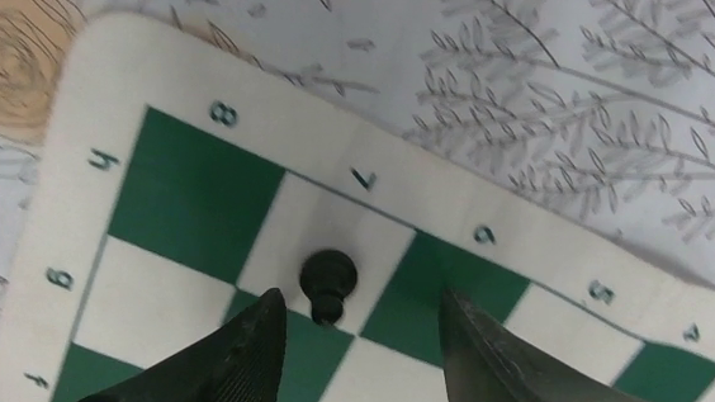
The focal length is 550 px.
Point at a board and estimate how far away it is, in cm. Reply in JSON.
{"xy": [213, 175], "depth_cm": 13.9}
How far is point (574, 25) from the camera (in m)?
0.13
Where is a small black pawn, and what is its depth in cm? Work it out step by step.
Pixel: (328, 273)
Endpoints: (310, 315), (339, 251)
Span in pixels = √((339 − 310)² + (315 − 251)²) = 70 px
Actual span ≈ 1.8 cm
Depth = focal length × actual span / span in pixels = 550 × 1.8 / 70 = 14.1 cm
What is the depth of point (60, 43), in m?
0.13
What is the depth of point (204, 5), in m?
0.12
